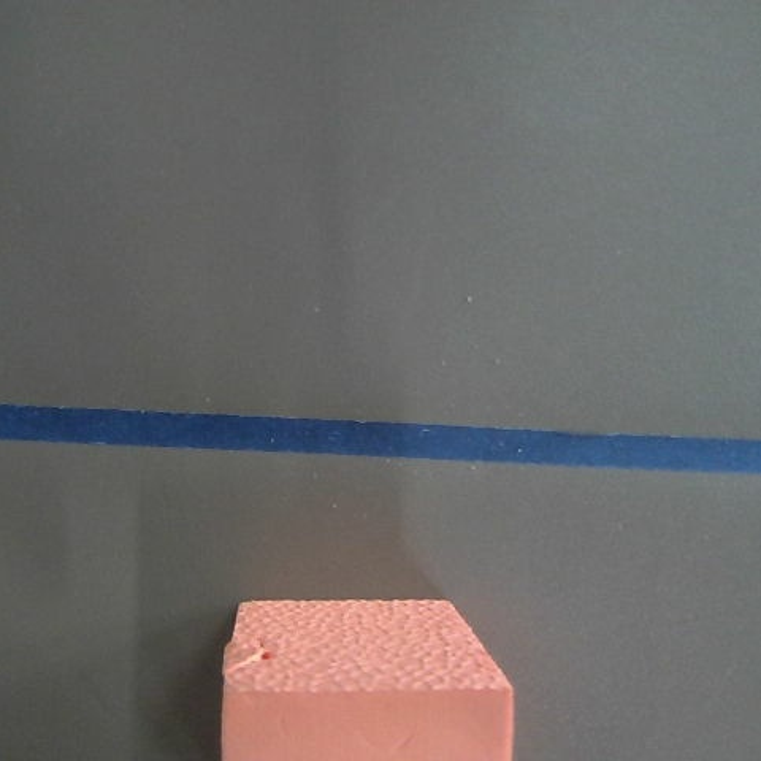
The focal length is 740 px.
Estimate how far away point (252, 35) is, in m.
0.203
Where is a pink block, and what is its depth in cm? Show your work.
Location: (332, 680)
Opposite edges: (224, 680), (508, 680)
Size in the image = 508 − 224 = 284 px
True size ≈ 5.8 cm
Distance = focal length × true size ÷ size in the image = 740 × 5.8 ÷ 284 = 15.1 cm
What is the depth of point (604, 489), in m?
0.207
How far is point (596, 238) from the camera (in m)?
0.206
